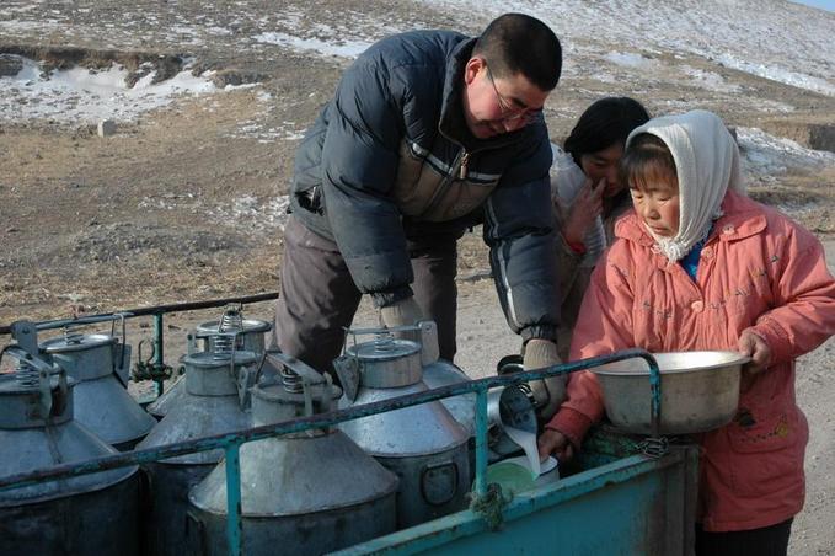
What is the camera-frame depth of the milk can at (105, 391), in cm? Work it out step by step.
Edges: (73, 332), (129, 450)
Actual size parallel to the image plane ≈ 32.9 cm
Size in pixels = √((129 − 73)² + (450 − 332)²) = 131 px
Focal length ≈ 1090 px
Depth = focal length × actual size / size in pixels = 1090 × 32.9 / 131 = 273.7 cm
